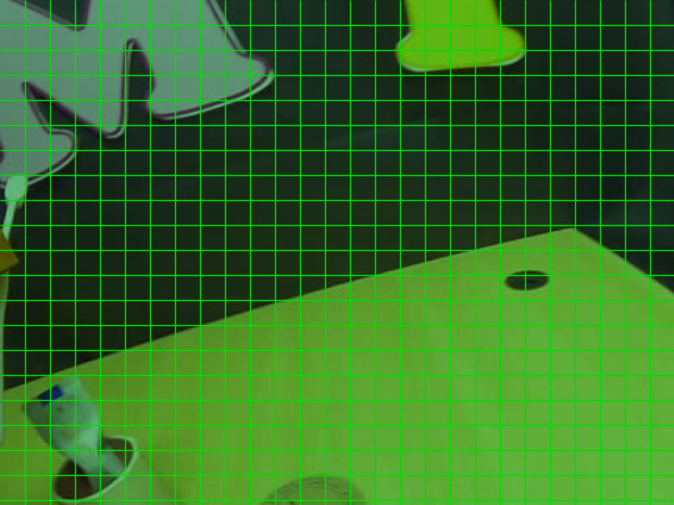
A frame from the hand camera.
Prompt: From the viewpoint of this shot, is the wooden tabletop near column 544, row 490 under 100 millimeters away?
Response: Nope.

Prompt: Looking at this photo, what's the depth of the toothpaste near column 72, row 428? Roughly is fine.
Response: 316 millimeters.

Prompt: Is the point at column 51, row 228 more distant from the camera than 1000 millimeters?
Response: Nope.

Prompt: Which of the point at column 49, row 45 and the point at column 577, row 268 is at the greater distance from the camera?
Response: The point at column 577, row 268.

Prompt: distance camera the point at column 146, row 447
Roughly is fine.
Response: 492 millimeters.

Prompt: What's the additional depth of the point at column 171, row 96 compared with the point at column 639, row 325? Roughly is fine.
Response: 120 millimeters.

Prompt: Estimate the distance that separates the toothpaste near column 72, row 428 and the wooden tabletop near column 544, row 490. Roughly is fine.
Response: 330 millimeters.

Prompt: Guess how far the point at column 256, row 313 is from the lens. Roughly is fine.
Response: 764 millimeters.

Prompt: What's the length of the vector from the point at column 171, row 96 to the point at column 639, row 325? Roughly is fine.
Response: 575 millimeters.

